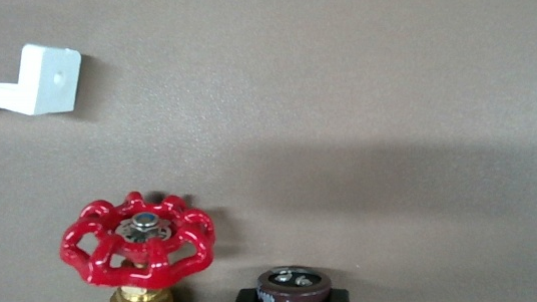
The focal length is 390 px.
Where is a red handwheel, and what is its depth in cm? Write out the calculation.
Location: (138, 230)
Endpoints: (63, 235), (213, 244)
Apparent size = sqrt((213 - 63)**2 + (244 - 235)**2) = 150 px
Physical size ~ 4.9 cm
Distance = focal length * physical size / apparent size = 390 * 4.9 / 150 = 12.7 cm
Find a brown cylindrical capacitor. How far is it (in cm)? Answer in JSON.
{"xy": [292, 292], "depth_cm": 14.3}
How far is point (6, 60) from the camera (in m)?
0.163
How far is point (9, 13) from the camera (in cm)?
16.1
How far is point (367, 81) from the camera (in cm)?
16.4
